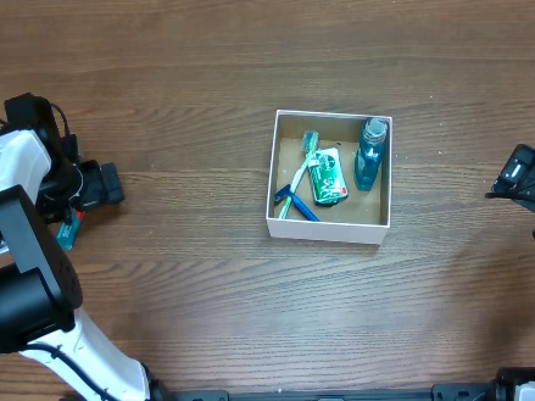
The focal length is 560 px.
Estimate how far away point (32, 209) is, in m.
0.500
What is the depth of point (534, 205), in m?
0.652
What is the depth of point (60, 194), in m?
0.787
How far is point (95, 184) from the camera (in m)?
0.842
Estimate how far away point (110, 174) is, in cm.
87.0
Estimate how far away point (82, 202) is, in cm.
83.0
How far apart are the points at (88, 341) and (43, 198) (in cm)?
33.9
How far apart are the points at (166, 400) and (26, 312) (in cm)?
28.1
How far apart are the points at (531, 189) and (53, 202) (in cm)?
66.5
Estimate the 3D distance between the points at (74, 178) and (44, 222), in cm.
28.8
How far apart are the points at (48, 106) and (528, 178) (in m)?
0.647
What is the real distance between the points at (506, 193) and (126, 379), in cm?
50.2
